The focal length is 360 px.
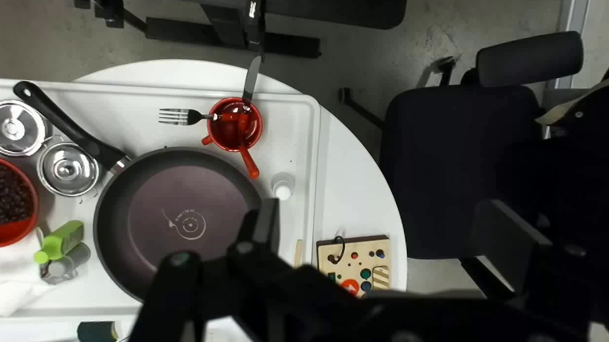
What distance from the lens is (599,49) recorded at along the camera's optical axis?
4.857 feet

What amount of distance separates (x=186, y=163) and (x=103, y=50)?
38.28 inches

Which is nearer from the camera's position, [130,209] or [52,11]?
[130,209]

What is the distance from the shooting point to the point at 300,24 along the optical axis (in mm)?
1396

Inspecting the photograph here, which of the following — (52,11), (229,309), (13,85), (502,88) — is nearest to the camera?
(229,309)

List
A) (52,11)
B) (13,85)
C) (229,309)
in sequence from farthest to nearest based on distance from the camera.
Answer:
(52,11), (13,85), (229,309)

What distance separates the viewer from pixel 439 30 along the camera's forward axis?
143.7 cm

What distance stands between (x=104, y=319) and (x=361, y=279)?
51.3cm

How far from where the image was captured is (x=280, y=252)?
2.408ft

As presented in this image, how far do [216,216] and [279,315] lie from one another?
2.078ft

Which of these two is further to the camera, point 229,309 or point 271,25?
point 271,25

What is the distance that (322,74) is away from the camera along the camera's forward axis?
1.434 m

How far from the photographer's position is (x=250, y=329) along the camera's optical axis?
0.367ft

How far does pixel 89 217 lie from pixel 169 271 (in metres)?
0.687

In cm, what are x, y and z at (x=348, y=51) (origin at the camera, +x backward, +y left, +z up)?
(-142.7, -17.4, 47.7)

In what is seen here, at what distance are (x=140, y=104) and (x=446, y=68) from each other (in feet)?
3.847

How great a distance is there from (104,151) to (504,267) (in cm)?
62.0

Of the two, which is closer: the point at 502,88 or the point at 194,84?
the point at 194,84

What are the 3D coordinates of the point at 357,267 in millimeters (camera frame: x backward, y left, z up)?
(-711, -106, -192)

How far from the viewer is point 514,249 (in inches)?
5.20

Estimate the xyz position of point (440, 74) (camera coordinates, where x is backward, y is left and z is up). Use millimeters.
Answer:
(-1476, -561, 397)

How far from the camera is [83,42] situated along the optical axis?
4.431 ft

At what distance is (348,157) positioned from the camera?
0.706m
